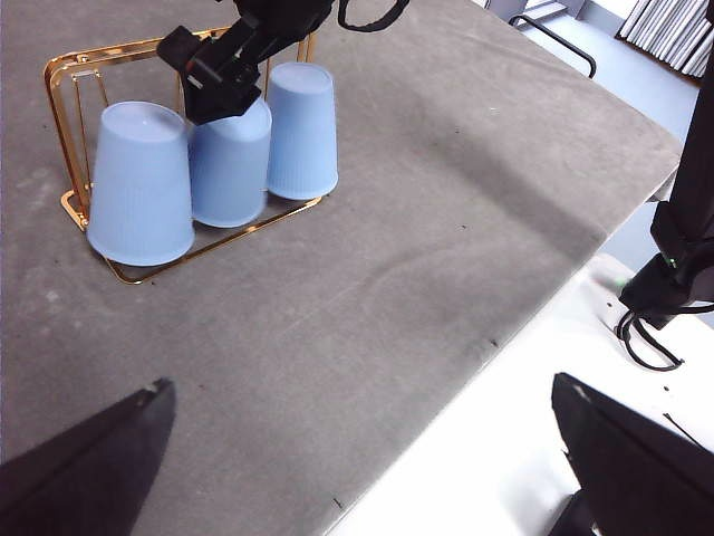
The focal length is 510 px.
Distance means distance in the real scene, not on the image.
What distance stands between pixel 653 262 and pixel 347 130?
0.398 m

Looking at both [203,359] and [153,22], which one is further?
[153,22]

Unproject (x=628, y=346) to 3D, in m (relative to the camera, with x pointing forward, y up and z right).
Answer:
(0.546, -0.084, 0.282)

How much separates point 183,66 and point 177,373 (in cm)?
23.6

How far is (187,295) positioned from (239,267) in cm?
5.6

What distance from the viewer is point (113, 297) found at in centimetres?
44.3

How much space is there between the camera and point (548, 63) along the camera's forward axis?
93.9 centimetres

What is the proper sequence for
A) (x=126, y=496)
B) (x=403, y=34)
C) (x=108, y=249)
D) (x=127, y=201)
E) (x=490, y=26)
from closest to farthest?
(x=126, y=496) < (x=127, y=201) < (x=108, y=249) < (x=403, y=34) < (x=490, y=26)

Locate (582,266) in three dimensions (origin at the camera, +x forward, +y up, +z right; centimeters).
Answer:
(61.6, 0.3, 26.3)

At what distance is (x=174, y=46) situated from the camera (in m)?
0.348

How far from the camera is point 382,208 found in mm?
595

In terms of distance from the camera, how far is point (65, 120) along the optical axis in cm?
37.9

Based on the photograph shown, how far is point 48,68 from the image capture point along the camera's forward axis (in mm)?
348

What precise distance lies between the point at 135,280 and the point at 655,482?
1.486 ft

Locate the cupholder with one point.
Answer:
[67, 78]

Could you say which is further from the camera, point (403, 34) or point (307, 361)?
point (403, 34)

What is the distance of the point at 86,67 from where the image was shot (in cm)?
35.8

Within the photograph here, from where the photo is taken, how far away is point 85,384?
393mm
